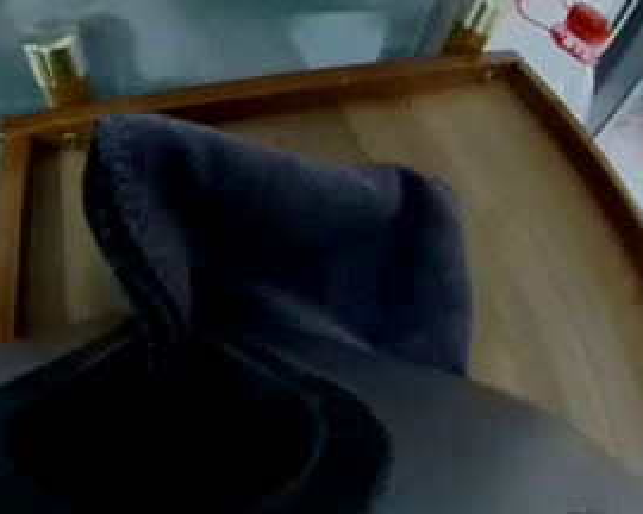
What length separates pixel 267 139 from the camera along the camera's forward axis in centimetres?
15.4

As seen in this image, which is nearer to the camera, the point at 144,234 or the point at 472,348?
the point at 144,234

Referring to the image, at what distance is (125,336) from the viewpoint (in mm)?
86

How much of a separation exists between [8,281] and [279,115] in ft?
0.44

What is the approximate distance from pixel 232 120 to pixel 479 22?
15.9 cm

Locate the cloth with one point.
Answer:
[294, 232]

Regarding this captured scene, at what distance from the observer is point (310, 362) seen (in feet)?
0.29

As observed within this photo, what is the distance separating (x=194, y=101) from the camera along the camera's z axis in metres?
0.14

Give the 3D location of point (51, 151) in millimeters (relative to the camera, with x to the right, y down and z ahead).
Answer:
(-113, -40, 118)

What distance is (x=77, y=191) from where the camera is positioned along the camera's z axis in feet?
0.39

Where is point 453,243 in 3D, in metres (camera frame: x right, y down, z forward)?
(0.055, -0.004, 0.160)

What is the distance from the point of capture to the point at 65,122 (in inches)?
4.42

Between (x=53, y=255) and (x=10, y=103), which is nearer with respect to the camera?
(x=53, y=255)

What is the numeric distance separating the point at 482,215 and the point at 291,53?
13.6cm

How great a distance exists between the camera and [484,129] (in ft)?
0.65

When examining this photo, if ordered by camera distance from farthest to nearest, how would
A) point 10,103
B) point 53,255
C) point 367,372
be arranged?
point 10,103, point 53,255, point 367,372

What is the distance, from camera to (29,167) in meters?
0.11

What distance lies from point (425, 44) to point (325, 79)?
11.5cm
